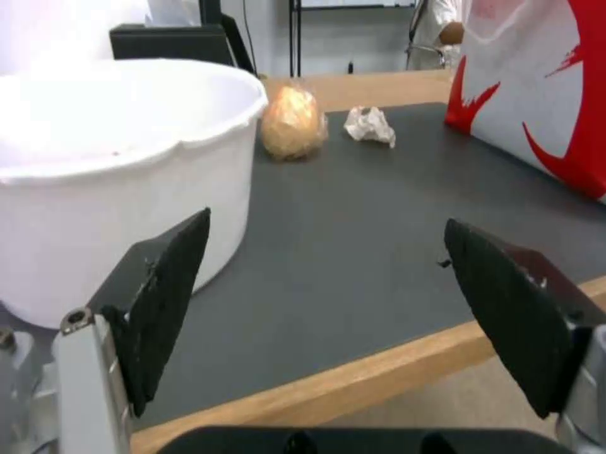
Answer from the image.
How far into the scene is the surface at (586, 87), counting from the camera, in cm? Format: JSON
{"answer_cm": 28.9}
How far back from the lens is the surface at (113, 425), in cm? Format: JSON
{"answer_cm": 5.7}
Estimate depth: the surface at (129, 386). Answer in cm. Format: JSON
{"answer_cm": 7.8}
Looking at this photo, what's the depth of the surface at (459, 306), in cm? Format: JSON
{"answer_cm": 21.7}
